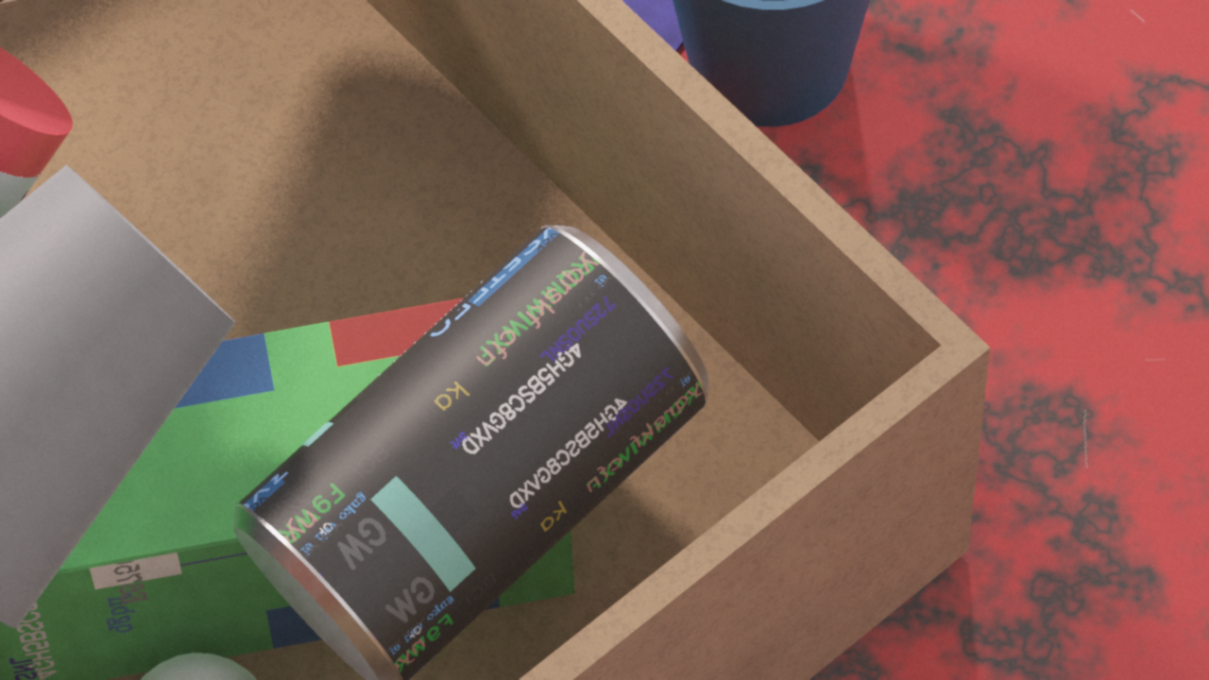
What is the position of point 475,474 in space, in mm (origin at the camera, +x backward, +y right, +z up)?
(-1197, -34, -35)

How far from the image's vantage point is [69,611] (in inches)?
49.90

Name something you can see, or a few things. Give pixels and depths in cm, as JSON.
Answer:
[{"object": "can", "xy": [473, 453], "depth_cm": 119.7}]

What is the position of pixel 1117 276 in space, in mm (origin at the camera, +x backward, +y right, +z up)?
(-1374, 155, 19)

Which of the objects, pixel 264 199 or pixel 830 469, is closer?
pixel 830 469

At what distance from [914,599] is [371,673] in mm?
189

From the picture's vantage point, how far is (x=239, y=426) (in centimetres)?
126.8

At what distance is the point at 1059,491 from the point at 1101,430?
0.025 meters

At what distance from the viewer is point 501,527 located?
1202mm

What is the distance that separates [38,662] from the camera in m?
1.290

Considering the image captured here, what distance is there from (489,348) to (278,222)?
7.65 inches

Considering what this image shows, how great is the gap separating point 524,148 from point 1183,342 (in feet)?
0.686

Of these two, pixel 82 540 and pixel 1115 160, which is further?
pixel 1115 160

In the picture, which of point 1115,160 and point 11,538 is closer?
point 11,538

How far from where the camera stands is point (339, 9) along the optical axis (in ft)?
4.666

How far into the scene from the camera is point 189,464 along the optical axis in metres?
1.262

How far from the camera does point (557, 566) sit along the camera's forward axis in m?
1.301

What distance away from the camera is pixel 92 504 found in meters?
1.199
